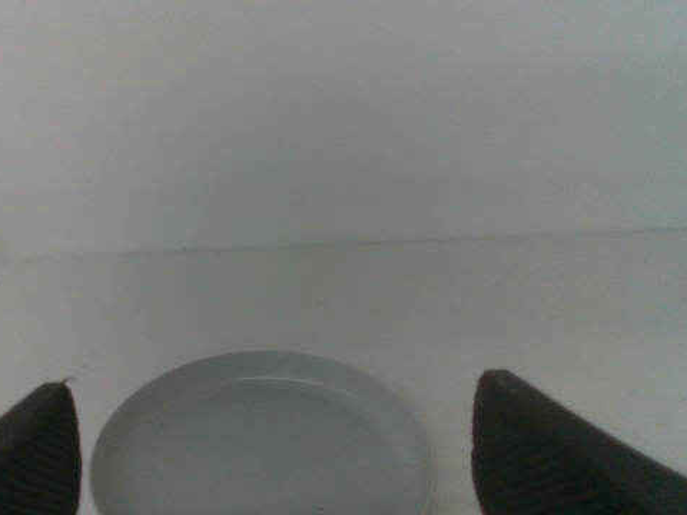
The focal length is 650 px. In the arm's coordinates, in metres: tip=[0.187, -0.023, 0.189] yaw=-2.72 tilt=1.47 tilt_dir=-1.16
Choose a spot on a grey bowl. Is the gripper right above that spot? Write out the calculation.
Grey bowl: pixel (261, 451)
Going straight down, the gripper lands: below the image
Offset right in the image: about 0.005 m
Offset up in the image: about 0.206 m
Image right, in the arm's axes = (cos(yaw), sin(yaw)) = (cos(-2.72), sin(-2.72)) = (-0.912, -0.409)
Image up, in the arm's axes = (-sin(yaw), cos(yaw)) = (0.409, -0.912)
Move = offset right * image right + offset up * image up = 0.005 * (-0.912, -0.409) + 0.206 * (0.409, -0.912) = (0.080, -0.190) m
Target = tip + move = (0.187, -0.023) + (0.080, -0.190) = (0.267, -0.213) m
Distance to move = sqrt(0.080^2 + (-0.190)^2) = 0.206 m
Lined up (within 0.02 m)? 0.206 >= 0.02, so no
